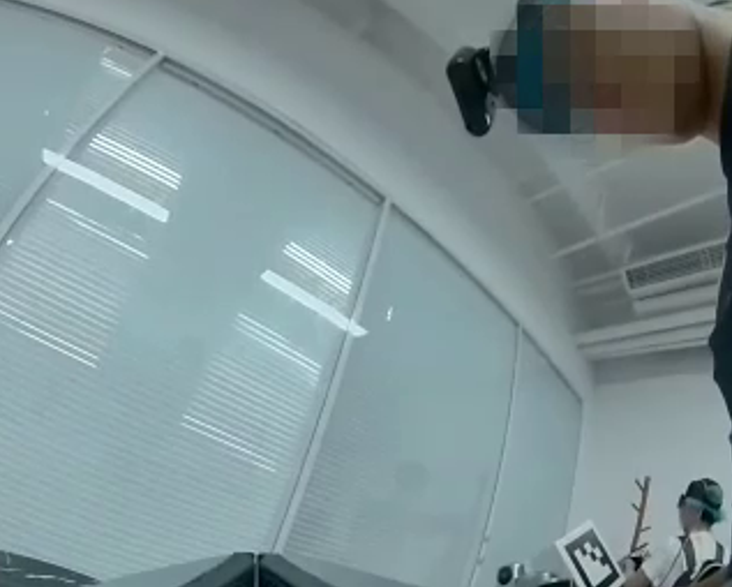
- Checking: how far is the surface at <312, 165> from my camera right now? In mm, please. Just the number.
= 1389
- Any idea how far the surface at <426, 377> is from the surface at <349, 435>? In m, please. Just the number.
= 0.442
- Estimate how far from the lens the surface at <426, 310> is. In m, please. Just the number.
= 1.517
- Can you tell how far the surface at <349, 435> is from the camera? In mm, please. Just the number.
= 1078
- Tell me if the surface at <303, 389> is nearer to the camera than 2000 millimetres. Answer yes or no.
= yes
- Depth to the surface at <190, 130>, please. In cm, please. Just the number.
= 109.3
